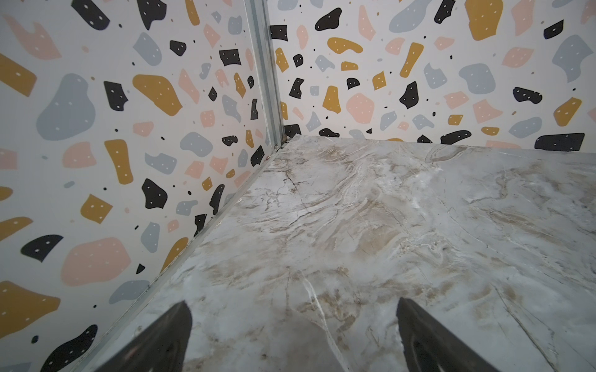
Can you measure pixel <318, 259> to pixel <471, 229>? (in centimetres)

18.4 centimetres.

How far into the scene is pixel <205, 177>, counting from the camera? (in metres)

0.366 metres.

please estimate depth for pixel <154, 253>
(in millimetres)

299 millimetres.

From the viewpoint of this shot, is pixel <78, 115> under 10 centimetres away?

Nope.

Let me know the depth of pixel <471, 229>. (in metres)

0.247 metres.

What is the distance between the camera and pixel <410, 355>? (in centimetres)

8.2 centimetres.

